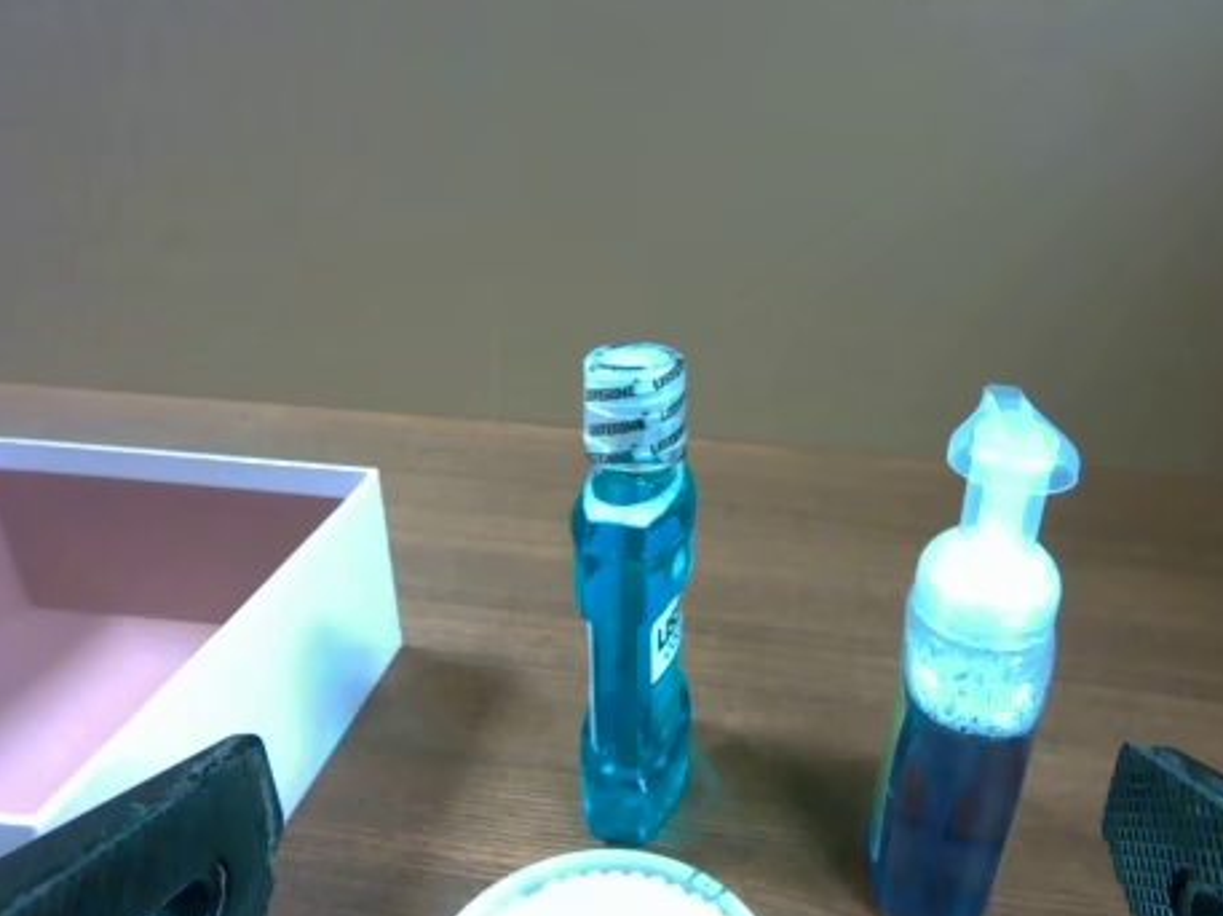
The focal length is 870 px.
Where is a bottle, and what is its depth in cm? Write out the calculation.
Pixel: (986, 582)
Edge pixels: (904, 655), (1049, 679)
Apparent span = sqrt((1049 - 904)^2 + (679 - 655)^2) = 147 px
True span ≈ 4.1 cm
Depth = focal length * true span / apparent span = 870 * 4.1 / 147 = 24.3 cm
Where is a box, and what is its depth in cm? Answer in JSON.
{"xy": [129, 598], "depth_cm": 41.0}
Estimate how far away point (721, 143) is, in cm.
54.7
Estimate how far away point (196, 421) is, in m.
0.62
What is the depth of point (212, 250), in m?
0.61
